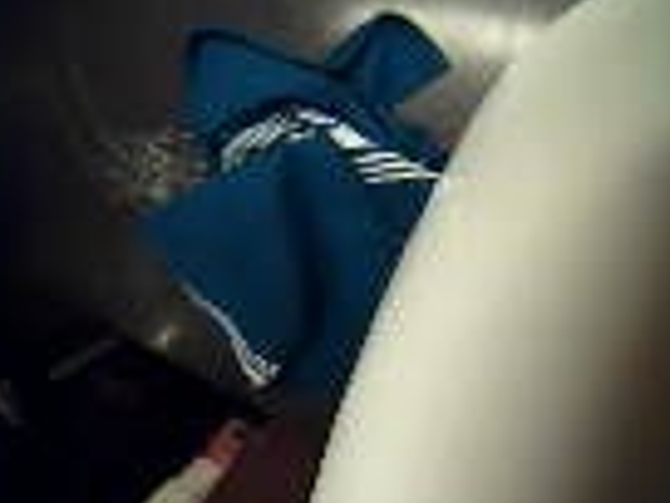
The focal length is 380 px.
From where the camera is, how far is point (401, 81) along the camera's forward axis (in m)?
0.274

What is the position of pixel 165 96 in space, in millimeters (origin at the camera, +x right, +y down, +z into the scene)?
(-163, -165, 355)

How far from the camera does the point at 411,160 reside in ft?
0.894

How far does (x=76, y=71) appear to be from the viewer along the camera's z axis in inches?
14.97

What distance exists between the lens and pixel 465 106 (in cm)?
26.4

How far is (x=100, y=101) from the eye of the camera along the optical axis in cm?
38.3

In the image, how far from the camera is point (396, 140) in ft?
0.903

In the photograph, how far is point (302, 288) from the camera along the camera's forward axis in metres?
0.295

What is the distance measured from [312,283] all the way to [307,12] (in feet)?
0.707

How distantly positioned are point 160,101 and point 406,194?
265mm

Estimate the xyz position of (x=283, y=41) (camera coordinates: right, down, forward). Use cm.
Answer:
(-3.5, -17.3, 29.8)

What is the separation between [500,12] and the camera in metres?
0.241

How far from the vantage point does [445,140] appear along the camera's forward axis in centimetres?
27.6

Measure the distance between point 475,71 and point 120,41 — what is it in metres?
0.348

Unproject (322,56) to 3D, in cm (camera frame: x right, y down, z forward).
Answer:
(-0.4, -15.3, 29.2)

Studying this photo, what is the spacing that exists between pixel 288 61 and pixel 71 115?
12.42 inches
